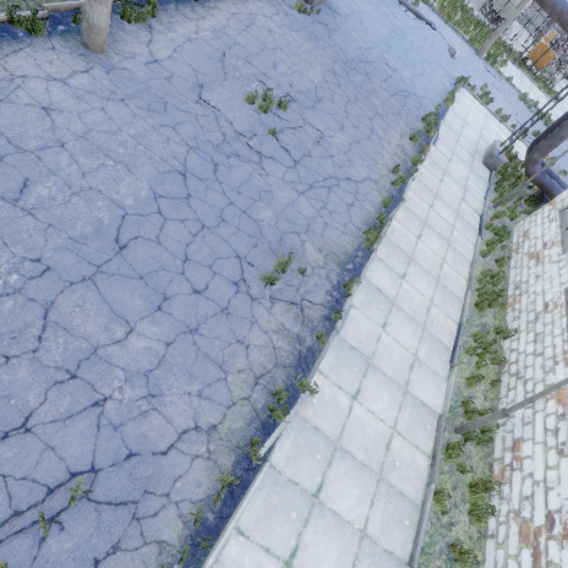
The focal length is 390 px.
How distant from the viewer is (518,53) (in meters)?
33.7

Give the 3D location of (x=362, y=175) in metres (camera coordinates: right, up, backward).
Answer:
(2.39, 3.23, -11.82)

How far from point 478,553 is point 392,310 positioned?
16.7ft

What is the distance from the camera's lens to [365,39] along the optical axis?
17.9 metres

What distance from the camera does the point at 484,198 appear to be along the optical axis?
15.3 m

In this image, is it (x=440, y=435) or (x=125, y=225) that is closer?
(x=125, y=225)

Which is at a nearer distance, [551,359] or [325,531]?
[325,531]

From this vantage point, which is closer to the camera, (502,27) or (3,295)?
(3,295)

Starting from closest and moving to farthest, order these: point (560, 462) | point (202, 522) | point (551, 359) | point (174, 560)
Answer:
point (174, 560) < point (202, 522) < point (560, 462) < point (551, 359)

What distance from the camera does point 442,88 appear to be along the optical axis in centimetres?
1973

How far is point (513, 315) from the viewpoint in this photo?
1128cm

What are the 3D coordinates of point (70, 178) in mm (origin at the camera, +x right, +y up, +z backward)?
(-3712, 1830, -7125)

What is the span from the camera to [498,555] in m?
6.69

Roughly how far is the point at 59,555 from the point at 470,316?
1021 centimetres

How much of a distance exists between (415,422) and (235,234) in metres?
5.37

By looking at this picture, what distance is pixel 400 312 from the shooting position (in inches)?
369

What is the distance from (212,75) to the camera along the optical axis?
35.4ft

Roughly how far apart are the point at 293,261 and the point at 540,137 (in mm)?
14566

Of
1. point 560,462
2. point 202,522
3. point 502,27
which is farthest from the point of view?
point 502,27

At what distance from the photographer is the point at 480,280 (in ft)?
38.4

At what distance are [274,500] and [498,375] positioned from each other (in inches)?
282

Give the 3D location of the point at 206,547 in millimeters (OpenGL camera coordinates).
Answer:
(-1011, -3458, -5018)

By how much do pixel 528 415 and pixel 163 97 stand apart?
10944 mm
